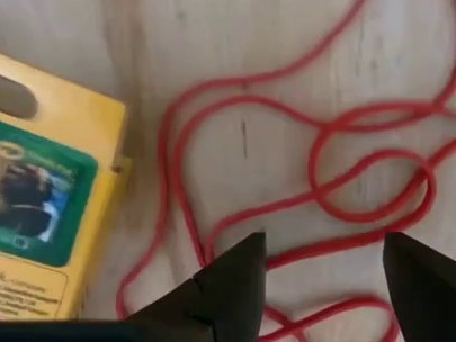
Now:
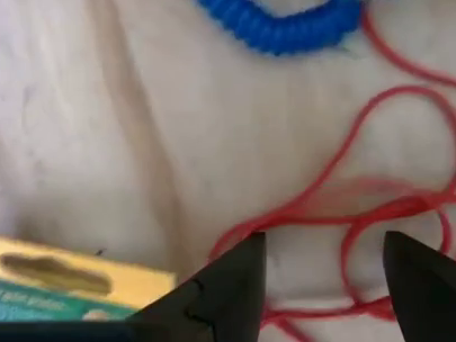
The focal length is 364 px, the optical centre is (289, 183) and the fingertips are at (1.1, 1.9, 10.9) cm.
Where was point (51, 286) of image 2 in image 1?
out of view
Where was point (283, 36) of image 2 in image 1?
out of view
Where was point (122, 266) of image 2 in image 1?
[52, 77]
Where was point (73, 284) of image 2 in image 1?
out of view
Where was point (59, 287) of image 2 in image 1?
out of view
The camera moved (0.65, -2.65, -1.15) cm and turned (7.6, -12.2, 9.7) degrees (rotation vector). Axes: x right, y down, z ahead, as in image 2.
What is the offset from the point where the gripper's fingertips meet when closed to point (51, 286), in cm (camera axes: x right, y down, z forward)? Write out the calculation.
Match in image 1: out of view, so can't triangulate
Depth by eye ~ 10.4 cm
Right of the camera = (x - centre x) * depth / focal length = (51 - 289) * 10.4 / 364 = -6.8 cm
Down from the camera = (y - centre y) * depth / focal length = (286 - 183) * 10.4 / 364 = 2.9 cm
From the fingertips = (right, down, depth) - fingertips = (-6.8, 2.9, 10.4) - (1.1, 1.9, 10.9) = (-7.9, 1.0, -0.5) cm
Is that point where the fingertips would close? no
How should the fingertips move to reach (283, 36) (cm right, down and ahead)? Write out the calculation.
Match in image 1: out of view, so can't triangulate
Depth by eye ~ 9.1 cm
Right of the camera = (x - centre x) * depth / focal length = (283 - 289) * 9.1 / 364 = -0.1 cm
Down from the camera = (y - centre y) * depth / focal length = (36 - 183) * 9.1 / 364 = -3.7 cm
From the fingertips = (right, down, depth) - fingertips = (-0.1, -3.7, 9.1) - (1.1, 1.9, 10.9) = (-1.2, -5.6, -1.8) cm
Is that point where the fingertips would close? no
